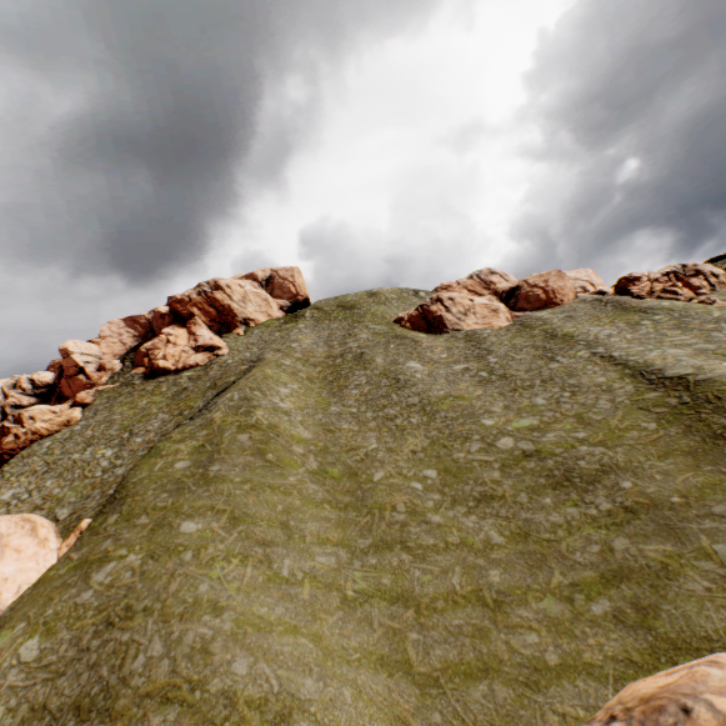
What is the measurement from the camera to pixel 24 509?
3758cm

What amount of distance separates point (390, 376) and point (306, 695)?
30950 millimetres

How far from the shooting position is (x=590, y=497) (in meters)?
20.5

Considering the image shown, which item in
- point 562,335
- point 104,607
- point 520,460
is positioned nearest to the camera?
point 104,607

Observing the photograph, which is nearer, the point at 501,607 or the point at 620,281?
the point at 501,607

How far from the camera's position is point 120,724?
12462 millimetres

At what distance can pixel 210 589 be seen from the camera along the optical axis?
17.0 m

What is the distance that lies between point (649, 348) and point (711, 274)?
27.6m

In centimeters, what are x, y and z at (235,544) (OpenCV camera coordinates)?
(-630, 898, 2001)

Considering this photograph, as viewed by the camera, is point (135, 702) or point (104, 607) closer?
point (135, 702)

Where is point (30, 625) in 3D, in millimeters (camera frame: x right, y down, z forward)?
(-13965, 11040, 17168)

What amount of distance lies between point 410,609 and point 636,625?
826 cm

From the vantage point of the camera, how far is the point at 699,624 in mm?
13450

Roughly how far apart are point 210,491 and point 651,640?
2203 cm

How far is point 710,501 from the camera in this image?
17660mm

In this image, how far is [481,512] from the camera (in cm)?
2193

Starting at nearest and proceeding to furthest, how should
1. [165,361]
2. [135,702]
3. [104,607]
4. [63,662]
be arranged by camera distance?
[135,702] → [63,662] → [104,607] → [165,361]

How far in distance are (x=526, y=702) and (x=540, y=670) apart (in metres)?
1.26

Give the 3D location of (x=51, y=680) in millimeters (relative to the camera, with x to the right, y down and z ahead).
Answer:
(-11262, 11503, 14806)

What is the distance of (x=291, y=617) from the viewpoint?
1602 cm

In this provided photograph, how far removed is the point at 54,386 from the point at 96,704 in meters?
73.7

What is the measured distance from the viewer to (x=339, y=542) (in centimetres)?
2129

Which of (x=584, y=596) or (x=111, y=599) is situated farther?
(x=111, y=599)
